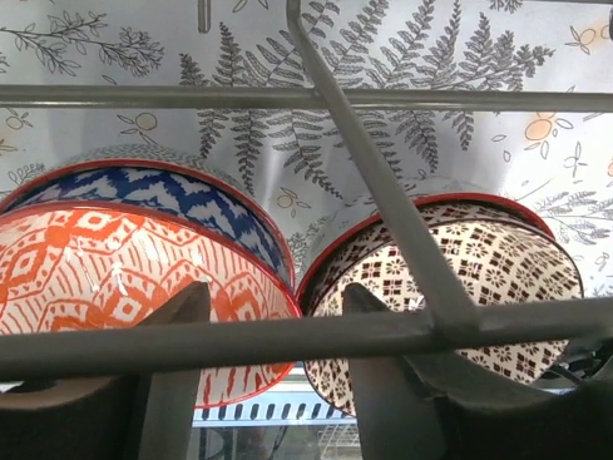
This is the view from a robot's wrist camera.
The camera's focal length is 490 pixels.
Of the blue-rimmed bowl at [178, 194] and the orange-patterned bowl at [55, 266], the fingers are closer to the blue-rimmed bowl.
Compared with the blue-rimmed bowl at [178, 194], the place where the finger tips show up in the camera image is lower.
